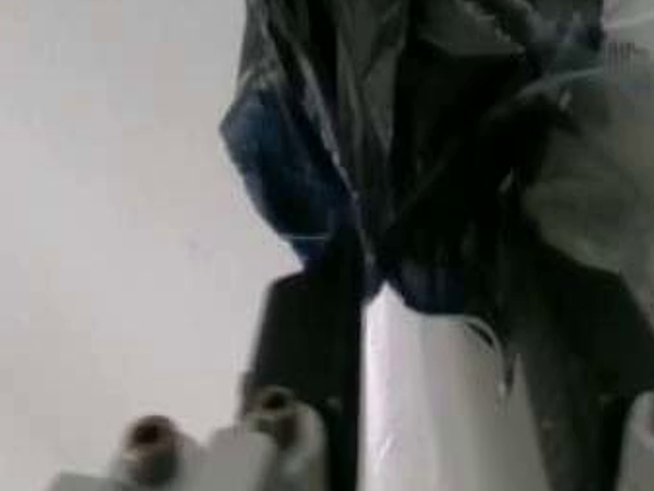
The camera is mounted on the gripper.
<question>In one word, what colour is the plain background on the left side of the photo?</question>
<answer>White</answer>
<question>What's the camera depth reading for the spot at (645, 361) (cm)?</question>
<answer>9.2 cm</answer>
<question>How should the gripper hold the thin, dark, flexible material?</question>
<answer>Grip gently and avoid tearing it.</answer>
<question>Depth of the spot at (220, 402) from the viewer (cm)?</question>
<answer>26.4 cm</answer>
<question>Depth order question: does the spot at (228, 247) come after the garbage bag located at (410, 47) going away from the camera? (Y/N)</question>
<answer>Y</answer>
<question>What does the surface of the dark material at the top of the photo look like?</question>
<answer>It looks wrinkled, with shiny highlights along its folds.</answer>
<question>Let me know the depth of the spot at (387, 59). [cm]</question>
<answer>11.2 cm</answer>
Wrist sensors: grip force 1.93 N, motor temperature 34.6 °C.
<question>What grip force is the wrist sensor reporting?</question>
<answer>1.93 N</answer>
